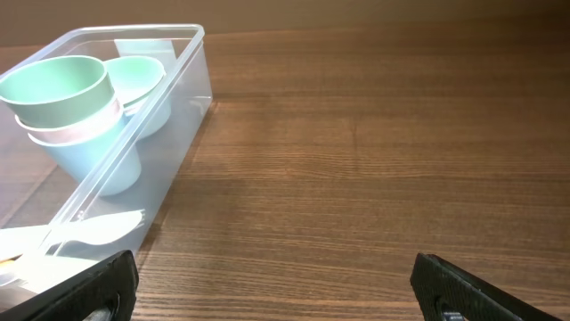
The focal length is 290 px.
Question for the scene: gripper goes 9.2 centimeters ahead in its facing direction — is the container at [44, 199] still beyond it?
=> Yes.
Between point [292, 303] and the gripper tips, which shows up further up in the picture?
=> The gripper tips.
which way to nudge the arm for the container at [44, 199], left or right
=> left
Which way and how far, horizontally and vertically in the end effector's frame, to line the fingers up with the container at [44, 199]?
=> 25.1 centimeters to the left / 9.2 centimeters down.
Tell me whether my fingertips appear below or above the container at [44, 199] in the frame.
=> Below.
